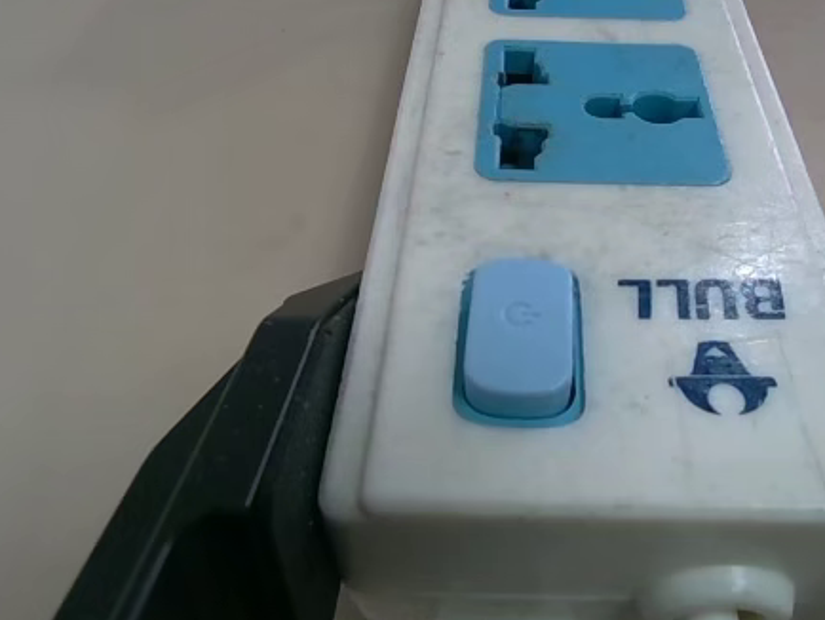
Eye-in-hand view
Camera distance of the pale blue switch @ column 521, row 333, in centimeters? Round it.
About 8cm from the camera.
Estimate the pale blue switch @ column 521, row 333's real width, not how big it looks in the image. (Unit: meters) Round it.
About 0.01m, judging by the image.
